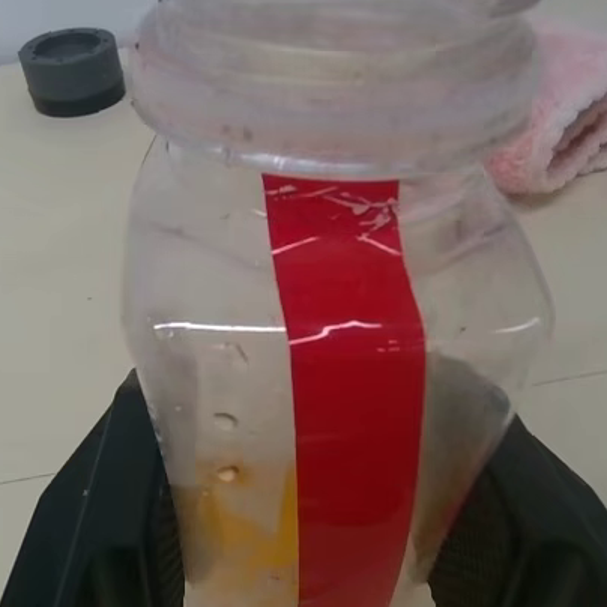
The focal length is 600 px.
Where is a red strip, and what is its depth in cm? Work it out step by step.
Location: (355, 329)
Opposite edges: (296, 426), (421, 419)
Size in the image = √((421 - 296)² + (426 - 419)²) = 125 px
Actual size ≈ 1.2 cm
Depth = focal length · actual size / size in the image = 600 · 1.2 / 125 = 5.8 cm
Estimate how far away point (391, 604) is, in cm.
7.1
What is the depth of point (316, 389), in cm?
5.8
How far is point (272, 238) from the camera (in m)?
0.065
